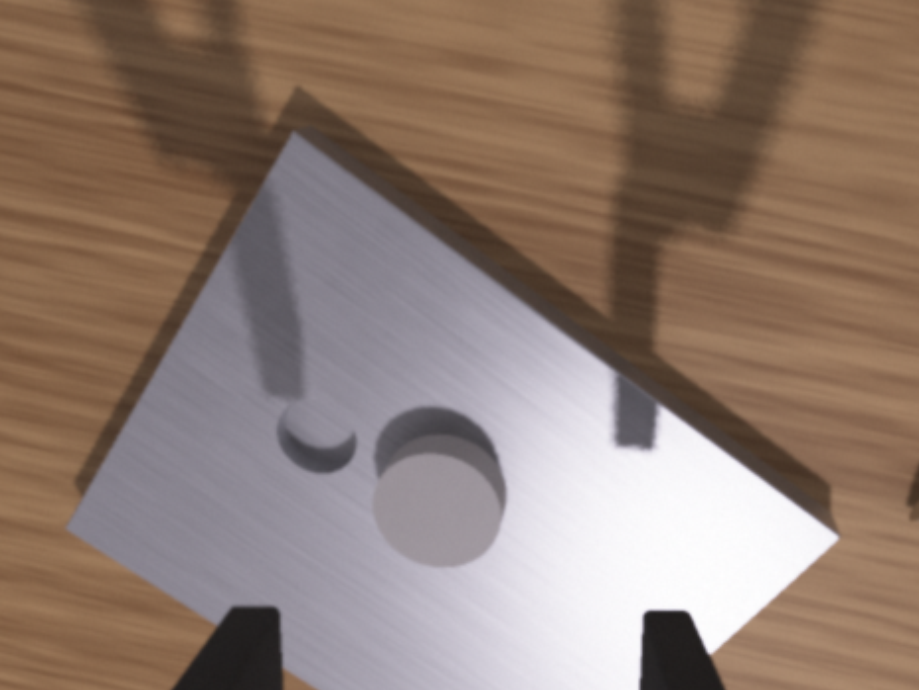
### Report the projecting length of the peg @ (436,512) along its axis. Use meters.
0.011

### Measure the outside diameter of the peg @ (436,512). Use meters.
0.033

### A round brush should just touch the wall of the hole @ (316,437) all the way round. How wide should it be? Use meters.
0.022

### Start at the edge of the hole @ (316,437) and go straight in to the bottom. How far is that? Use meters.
0.006

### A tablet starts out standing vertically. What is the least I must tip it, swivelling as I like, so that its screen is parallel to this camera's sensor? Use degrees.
67

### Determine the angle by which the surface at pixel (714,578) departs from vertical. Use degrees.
90

